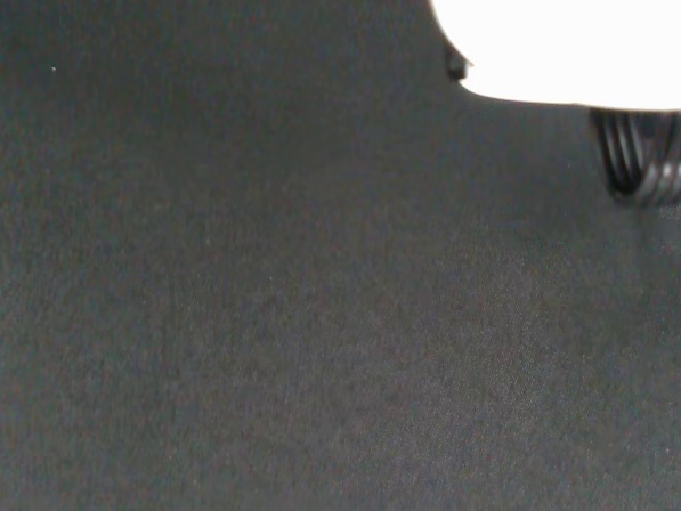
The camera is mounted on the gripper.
I'd like to know the distance between the point at (667, 237) and the point at (443, 337). (in metres) Roughly is fine. Answer: Straight line: 0.08 meters.
How far into the scene is the point at (411, 282), counting from the camera? (in metres) Roughly is fine. Answer: I'd say 0.23 meters.
Please tell me the depth of the point at (140, 42) as seen from the camera. (in metres) Roughly is fine. Answer: 0.23 meters, roughly.
Is the point at (98, 14) more than 0.11 meters from where the picture was taken? True or false? Answer: true
